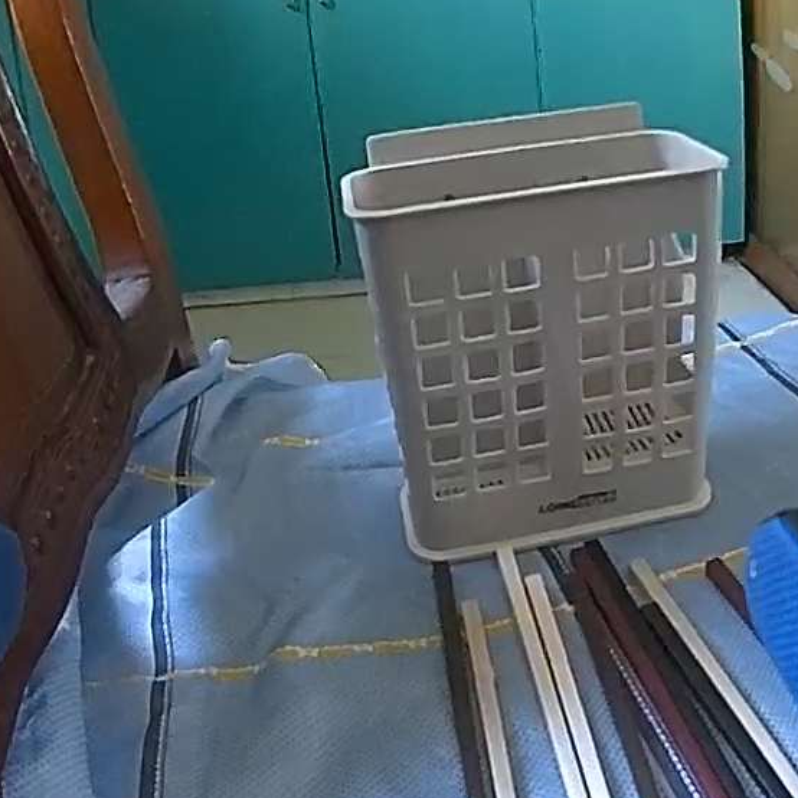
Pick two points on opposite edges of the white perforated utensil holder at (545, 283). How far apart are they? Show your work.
True size ≈ 12.9 cm
Edge pixels: (384, 366), (715, 317)
Size in pixels = √((715 - 384)² + (366 - 317)²) = 335 px
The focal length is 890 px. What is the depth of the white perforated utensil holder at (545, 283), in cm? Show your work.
Depth = focal length × true size / size in pixels = 890 × 12.9 / 335 = 34.3 cm
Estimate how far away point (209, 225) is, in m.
1.680
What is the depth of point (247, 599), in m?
0.336
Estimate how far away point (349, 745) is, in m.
0.263
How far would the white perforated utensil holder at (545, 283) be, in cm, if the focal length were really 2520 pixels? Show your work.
Depth = focal length × true size / size in pixels = 2520 × 12.9 / 335 = 97.0 cm
